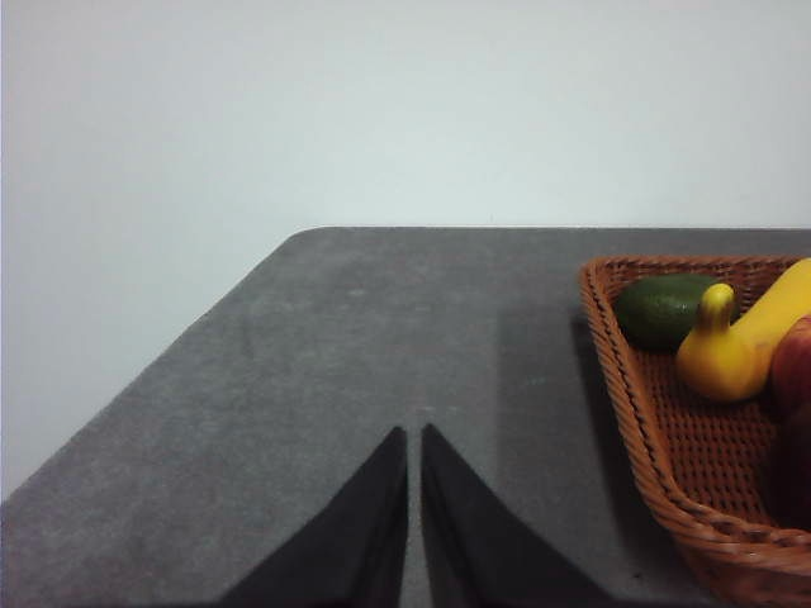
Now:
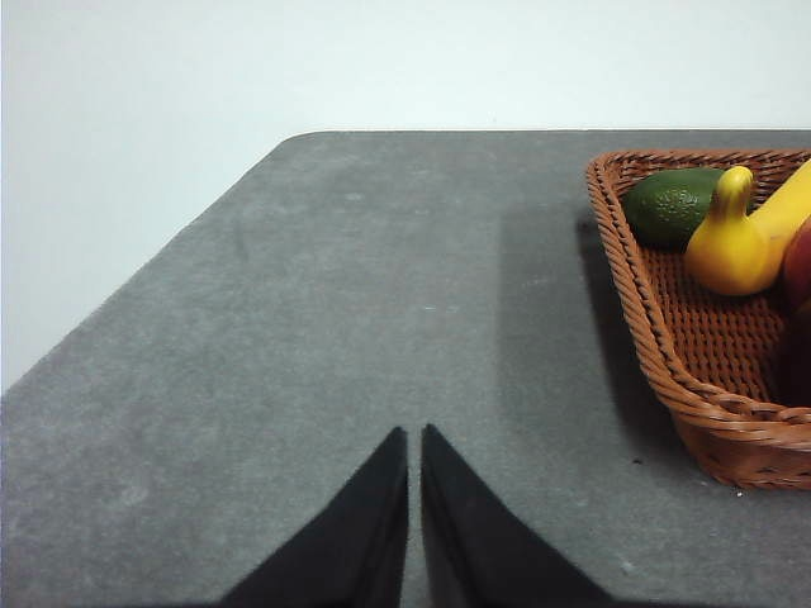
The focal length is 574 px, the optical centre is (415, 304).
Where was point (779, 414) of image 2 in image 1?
[770, 536]
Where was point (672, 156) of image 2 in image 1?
[659, 261]
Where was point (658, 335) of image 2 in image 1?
[651, 449]
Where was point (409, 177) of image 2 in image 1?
[411, 273]
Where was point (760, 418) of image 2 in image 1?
[752, 540]
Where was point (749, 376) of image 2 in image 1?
[744, 485]
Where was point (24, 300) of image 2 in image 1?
[28, 387]
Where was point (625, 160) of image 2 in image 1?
[615, 265]
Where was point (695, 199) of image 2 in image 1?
[683, 305]
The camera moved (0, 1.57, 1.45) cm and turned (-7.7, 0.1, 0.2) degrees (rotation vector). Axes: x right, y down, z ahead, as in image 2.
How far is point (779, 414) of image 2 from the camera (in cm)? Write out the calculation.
Match in image 1: (770, 536)
Lens distortion: small
Without the rotation = (770, 536) rotated by (7.7, -0.1, -0.2) degrees = (754, 449)
Parallax in y = 449 - 414 = 35 px
Pixels from centre = 449 - 304 = 145 px
Depth = (focal length * move down - pixels from centre * move ahead) / parallax = (574 * 1.57 - 145 * 1.45) / 35 = (901.18 - 210.25) / 35 = 690.93 / 35 = 19.7 cm
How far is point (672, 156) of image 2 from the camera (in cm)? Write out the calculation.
Match in image 1: (659, 261)
Lens distortion: small
Without the rotation = (659, 261) rotated by (7.7, -0.1, -0.2) degrees = (662, 181)
Parallax in y = 181 - 156 = 25 px
Pixels from centre = 181 - 304 = -123 px
Depth = (focal length * move down - pixels from centre * move ahead) / parallax = (574 * 1.57 - (-123) * 1.45) / 25 = (901.18 - (-178.35)) / 25 = 1079.53 / 25 = 43.2 cm
